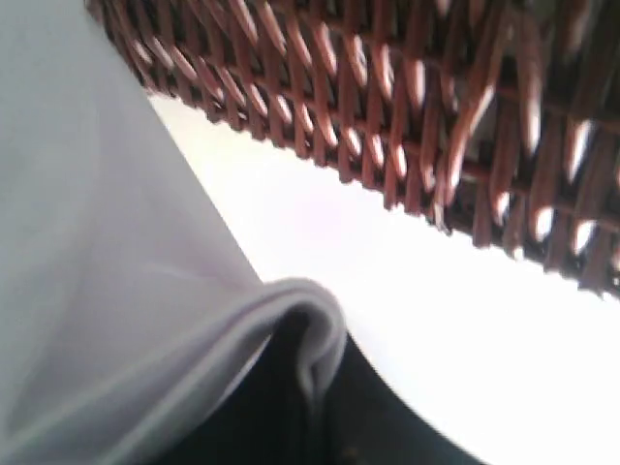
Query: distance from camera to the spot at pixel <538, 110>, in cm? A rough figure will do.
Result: 15 cm
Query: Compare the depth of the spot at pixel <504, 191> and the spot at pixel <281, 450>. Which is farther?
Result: the spot at pixel <504, 191>
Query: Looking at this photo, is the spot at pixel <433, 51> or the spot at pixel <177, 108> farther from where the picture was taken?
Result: the spot at pixel <177, 108>
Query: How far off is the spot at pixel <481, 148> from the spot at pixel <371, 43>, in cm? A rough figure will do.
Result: 6 cm
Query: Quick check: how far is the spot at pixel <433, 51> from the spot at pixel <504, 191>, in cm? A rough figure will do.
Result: 6 cm
